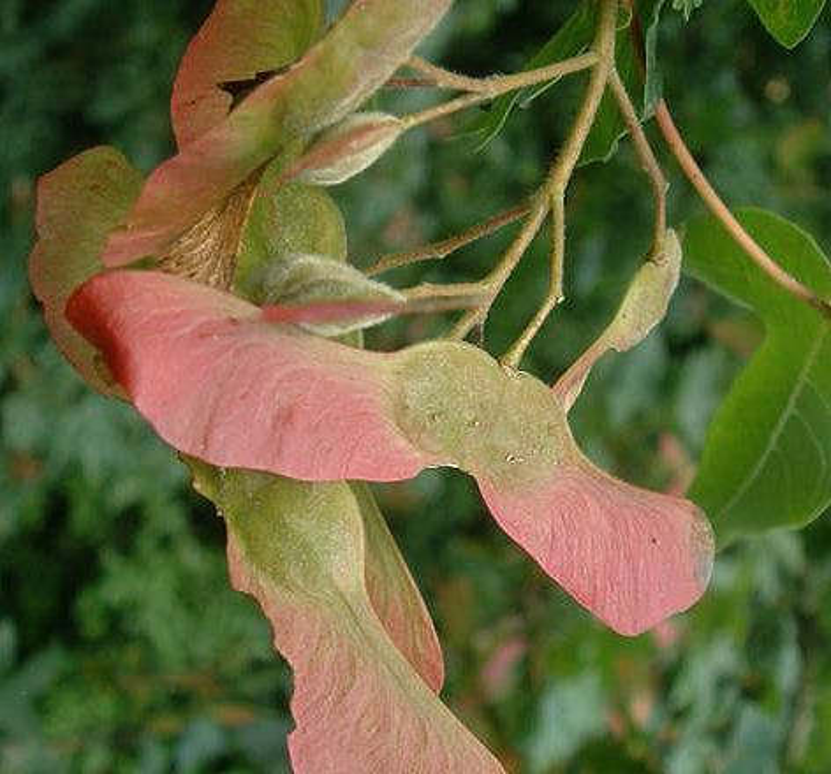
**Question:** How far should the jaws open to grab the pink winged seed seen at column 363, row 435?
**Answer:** Roughly 10 millimetres.

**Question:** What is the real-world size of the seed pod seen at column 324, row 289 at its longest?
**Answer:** Approximately 12 millimetres.

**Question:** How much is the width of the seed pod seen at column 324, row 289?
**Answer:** Around 6 millimetres, I'd say.

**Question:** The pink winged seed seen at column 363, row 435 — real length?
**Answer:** Probably 53 millimetres.

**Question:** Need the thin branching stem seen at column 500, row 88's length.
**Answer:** I'd put the thin branching stem seen at column 500, row 88 at 18 millimetres.

